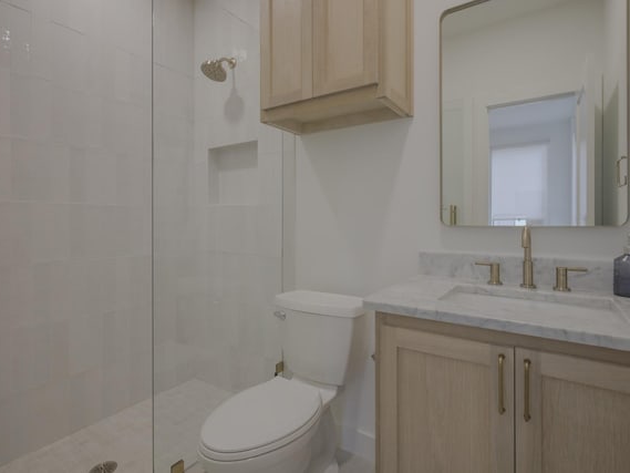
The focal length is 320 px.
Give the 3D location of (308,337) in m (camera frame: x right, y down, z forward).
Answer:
(-0.03, 0.44, 1.40)

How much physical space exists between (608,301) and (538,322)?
1.40ft

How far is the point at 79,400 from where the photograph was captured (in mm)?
1815

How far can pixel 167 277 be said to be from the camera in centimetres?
156

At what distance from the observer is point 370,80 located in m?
1.20

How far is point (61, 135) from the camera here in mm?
1757

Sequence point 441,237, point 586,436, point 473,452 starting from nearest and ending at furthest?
point 586,436
point 473,452
point 441,237

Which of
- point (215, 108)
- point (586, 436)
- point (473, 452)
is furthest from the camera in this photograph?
point (215, 108)

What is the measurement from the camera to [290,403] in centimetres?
122

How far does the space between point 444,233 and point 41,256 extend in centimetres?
199

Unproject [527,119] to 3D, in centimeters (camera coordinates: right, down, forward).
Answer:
(84, -46, 122)

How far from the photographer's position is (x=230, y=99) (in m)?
1.84

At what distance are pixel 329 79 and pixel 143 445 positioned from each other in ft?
6.48

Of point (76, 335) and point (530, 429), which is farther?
point (76, 335)

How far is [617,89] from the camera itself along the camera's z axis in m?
1.07

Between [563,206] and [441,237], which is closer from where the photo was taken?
[563,206]

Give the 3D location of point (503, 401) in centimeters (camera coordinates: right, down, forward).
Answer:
(50, 44, 83)

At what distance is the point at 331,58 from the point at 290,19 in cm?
30

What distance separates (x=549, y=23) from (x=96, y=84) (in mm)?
2240

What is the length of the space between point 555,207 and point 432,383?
0.82 m

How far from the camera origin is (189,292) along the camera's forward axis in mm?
1687

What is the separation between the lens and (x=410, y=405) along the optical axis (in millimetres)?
987
